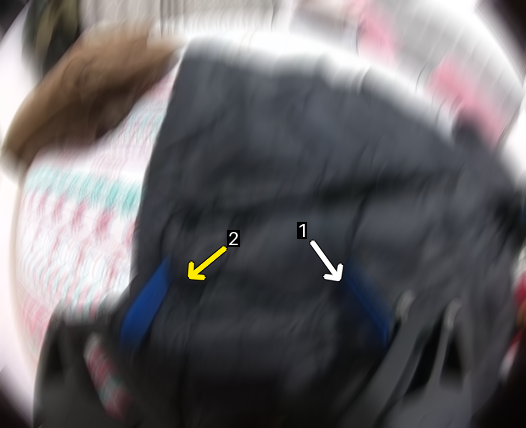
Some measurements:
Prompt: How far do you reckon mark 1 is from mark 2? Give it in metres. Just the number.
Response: 0.085

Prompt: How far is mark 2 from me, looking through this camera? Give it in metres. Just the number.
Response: 0.098

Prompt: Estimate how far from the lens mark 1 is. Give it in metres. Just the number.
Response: 0.112

